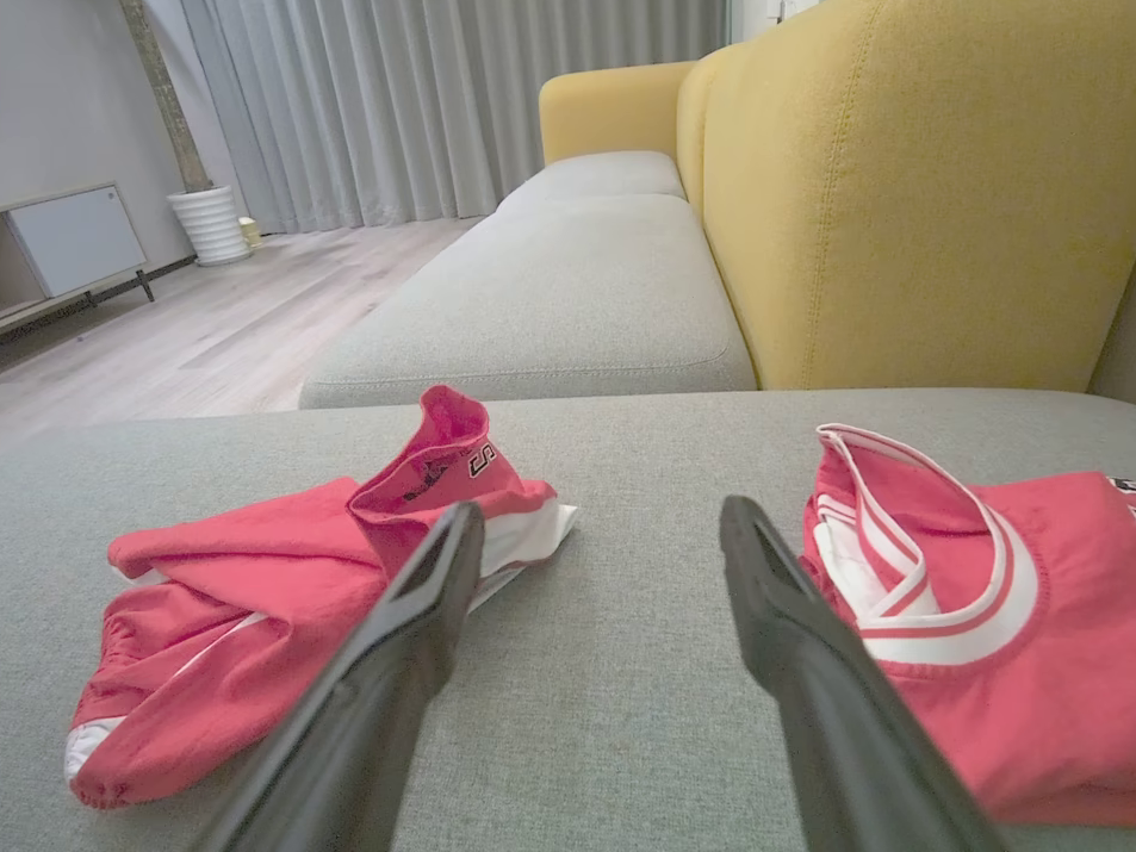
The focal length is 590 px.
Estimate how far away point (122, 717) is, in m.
0.229
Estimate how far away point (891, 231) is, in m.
0.506
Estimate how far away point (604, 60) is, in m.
3.219
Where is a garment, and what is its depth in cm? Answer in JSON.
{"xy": [234, 590], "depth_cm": 25.7}
